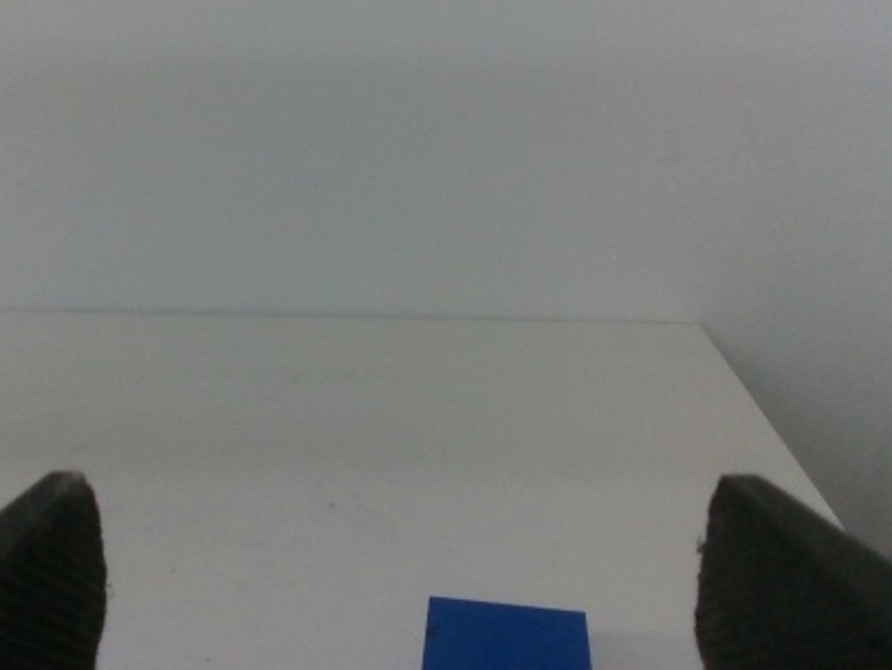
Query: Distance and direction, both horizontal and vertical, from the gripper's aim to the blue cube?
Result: right 45 millimetres / down 151 millimetres
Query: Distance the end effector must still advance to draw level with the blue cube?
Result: 168 millimetres
